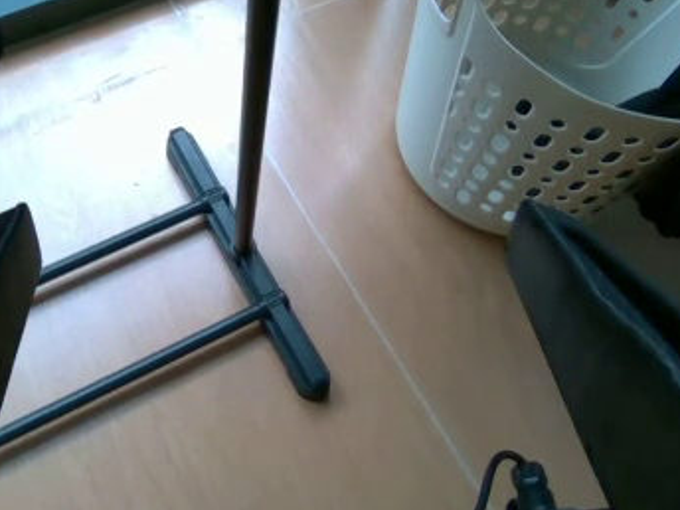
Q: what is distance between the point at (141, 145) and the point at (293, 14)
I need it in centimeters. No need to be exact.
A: 35
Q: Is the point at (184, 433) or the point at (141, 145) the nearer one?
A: point at (184, 433)
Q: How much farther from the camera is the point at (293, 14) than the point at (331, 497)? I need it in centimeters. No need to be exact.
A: 30
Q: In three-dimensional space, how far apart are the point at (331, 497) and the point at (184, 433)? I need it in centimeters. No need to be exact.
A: 18
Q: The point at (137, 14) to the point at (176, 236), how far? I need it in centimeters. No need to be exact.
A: 41
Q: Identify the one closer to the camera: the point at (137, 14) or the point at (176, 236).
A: point at (176, 236)
